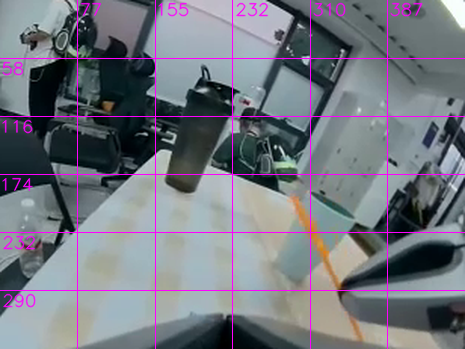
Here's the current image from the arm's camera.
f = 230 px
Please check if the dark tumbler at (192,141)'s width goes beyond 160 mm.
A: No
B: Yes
A: No
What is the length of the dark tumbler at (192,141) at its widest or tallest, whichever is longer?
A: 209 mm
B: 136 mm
A: 209 mm
